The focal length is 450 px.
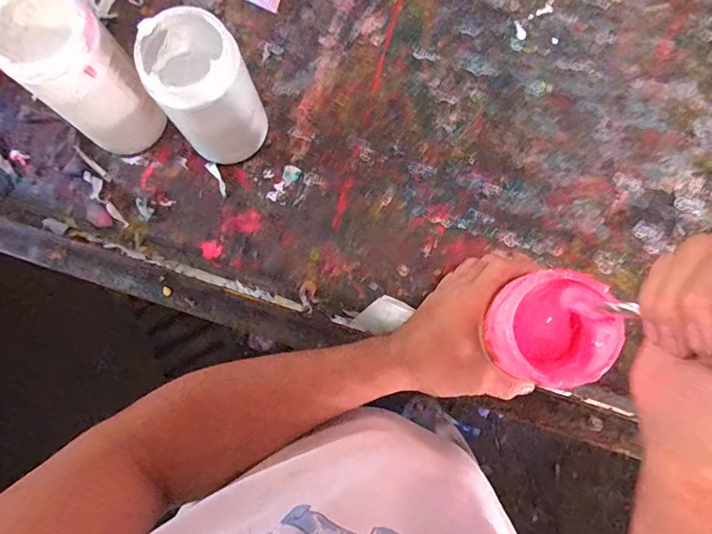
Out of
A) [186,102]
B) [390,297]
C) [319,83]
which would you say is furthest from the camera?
[319,83]

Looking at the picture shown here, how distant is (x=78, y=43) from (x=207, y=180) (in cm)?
18.1

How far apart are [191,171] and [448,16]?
1.246 feet

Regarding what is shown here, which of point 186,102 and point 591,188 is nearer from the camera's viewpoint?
point 186,102

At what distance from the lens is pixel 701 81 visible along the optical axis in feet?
1.836

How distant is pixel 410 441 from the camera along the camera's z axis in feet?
1.307

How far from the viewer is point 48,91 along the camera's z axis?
16.60 inches

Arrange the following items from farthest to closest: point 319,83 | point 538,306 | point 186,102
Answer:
point 319,83 → point 186,102 → point 538,306

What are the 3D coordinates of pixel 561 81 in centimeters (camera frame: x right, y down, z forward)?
(25.8, -23.1, 56.5)

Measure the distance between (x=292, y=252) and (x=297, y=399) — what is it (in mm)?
200

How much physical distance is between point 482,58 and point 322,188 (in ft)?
0.866

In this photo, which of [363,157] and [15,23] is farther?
[363,157]

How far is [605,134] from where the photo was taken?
548 mm

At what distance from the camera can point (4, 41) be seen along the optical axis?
0.416 m

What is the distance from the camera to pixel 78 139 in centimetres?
56.1

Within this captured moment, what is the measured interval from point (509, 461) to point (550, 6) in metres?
1.129

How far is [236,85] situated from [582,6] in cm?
46.4

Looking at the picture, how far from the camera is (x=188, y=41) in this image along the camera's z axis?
0.465 m

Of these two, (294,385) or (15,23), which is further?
(15,23)

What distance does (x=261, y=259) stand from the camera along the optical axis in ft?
1.758

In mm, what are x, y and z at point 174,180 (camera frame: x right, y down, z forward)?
(-217, -103, 555)

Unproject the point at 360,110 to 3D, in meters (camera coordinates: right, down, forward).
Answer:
(0.007, -0.193, 0.565)

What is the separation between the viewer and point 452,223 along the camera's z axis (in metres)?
0.531
